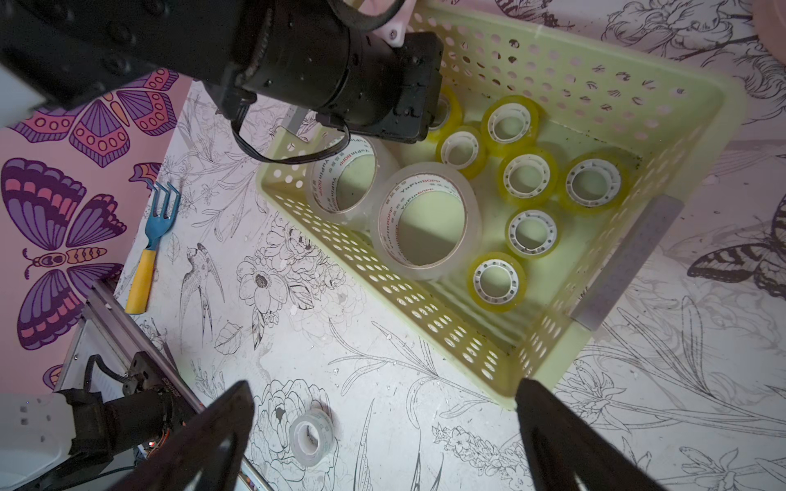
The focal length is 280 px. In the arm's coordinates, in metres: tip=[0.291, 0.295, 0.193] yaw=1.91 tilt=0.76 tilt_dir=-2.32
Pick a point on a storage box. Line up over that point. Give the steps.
Storage box: at (638, 88)
Where the gripper would land: (446, 351)
Error right in the image ≈ 0.127 m
Error up in the image ≈ 0.159 m
Image right, in the arm's axes = (cos(yaw), sin(yaw)) = (cos(1.91), sin(1.91)) = (-0.333, 0.943)
Image up, in the arm's axes = (-sin(yaw), cos(yaw)) = (-0.943, -0.333)
Move = error right * image right + error up * image up = 0.127 * (-0.333, 0.943) + 0.159 * (-0.943, -0.333) = (-0.192, 0.067) m
New position = tip + move = (0.291, 0.295) + (-0.192, 0.067) = (0.099, 0.362) m
Distance to move = sqrt((-0.192)^2 + 0.067^2) = 0.203 m
Lined up before the move (within 0.02 m)? 0.203 >= 0.02, so no
